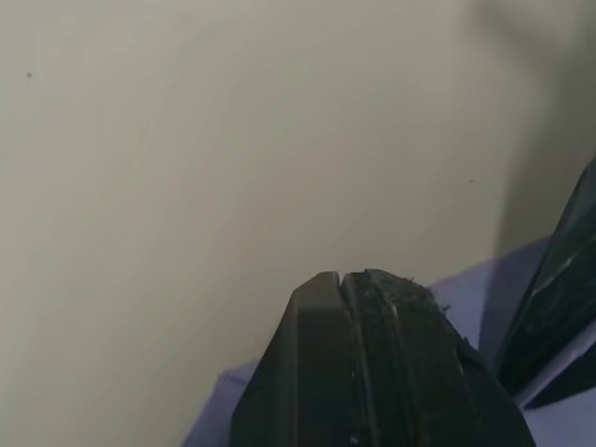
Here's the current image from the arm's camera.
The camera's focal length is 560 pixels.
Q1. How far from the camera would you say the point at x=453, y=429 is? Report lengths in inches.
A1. 2.3 in

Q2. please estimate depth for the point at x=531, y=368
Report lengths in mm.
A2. 84 mm

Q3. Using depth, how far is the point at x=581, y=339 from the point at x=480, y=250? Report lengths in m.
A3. 0.036 m

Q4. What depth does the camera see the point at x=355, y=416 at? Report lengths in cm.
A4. 5.8 cm

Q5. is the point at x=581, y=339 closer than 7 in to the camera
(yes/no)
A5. Yes

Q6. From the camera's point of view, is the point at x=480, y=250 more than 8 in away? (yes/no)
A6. No

